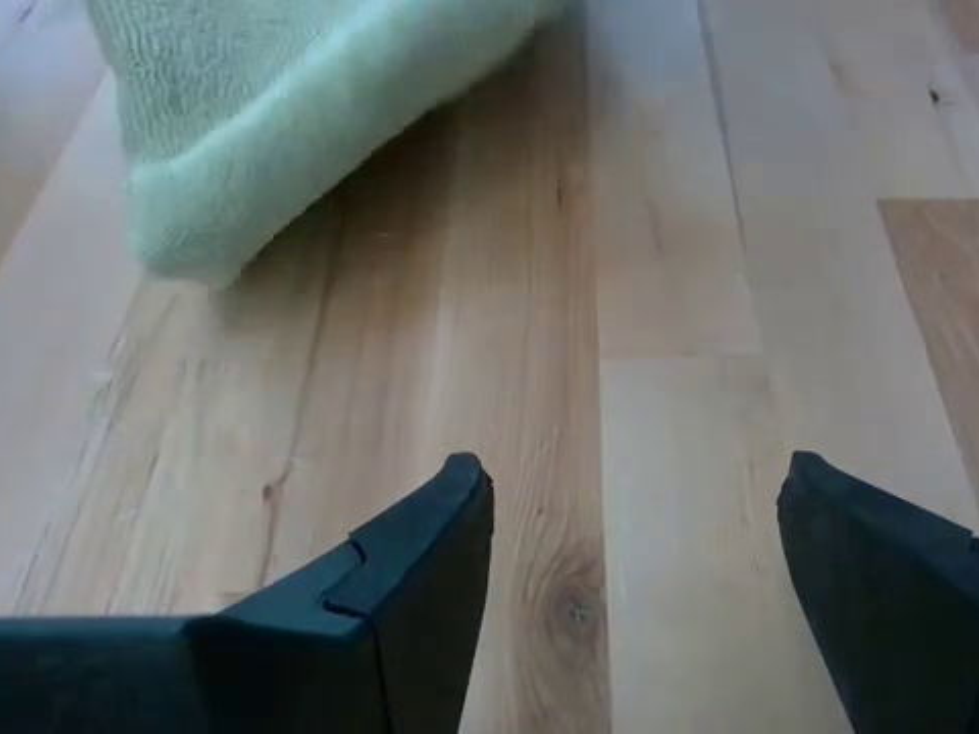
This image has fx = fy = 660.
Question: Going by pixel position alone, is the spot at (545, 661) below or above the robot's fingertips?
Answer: below

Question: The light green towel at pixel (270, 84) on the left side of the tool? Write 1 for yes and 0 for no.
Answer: 1

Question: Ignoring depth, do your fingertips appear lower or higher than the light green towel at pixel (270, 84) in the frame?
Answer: lower

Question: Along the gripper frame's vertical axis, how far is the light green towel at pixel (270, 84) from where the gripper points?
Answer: 68 mm up

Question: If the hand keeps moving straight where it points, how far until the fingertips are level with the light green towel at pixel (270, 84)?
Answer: approx. 93 mm

